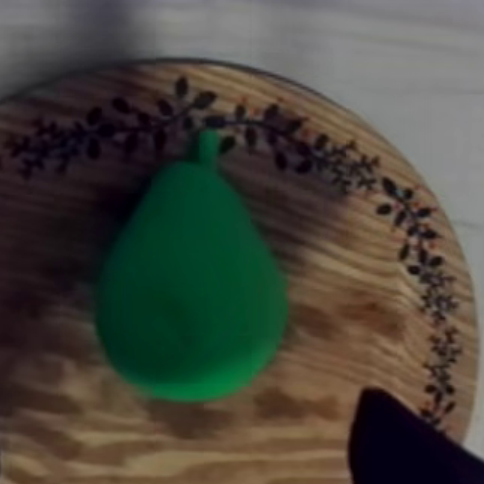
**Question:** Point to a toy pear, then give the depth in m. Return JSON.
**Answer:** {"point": [189, 292], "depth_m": 0.172}

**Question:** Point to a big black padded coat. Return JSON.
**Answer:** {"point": null}

